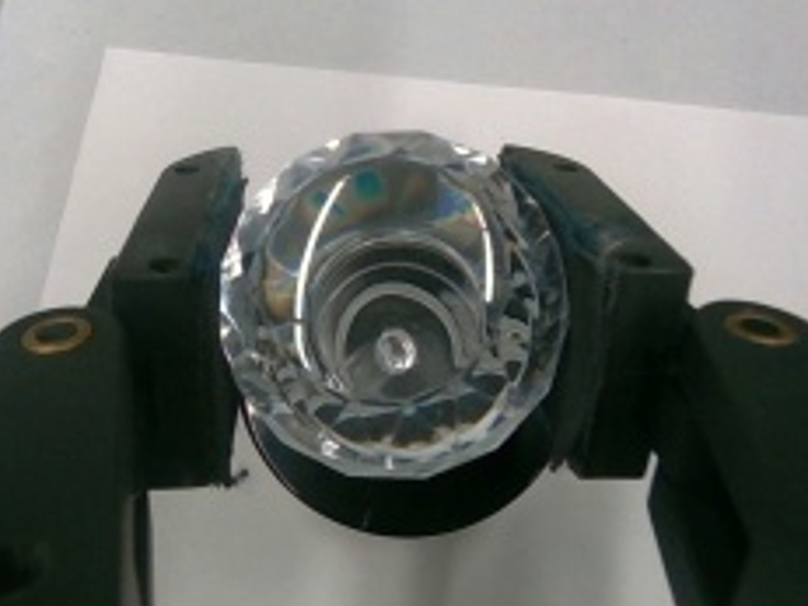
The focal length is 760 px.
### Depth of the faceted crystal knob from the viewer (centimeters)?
roughly 9.0 cm

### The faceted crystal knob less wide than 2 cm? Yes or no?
no

